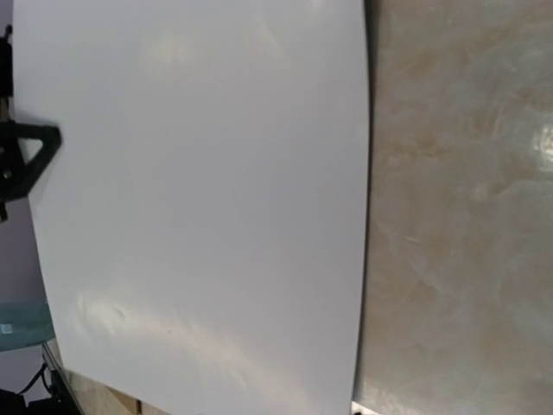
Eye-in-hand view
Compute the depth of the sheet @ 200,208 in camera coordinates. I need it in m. 0.284
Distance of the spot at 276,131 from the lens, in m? 0.249
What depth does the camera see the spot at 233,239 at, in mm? 274
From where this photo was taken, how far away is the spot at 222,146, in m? 0.270
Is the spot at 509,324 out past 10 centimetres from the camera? yes
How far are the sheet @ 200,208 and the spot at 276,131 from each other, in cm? 7.5
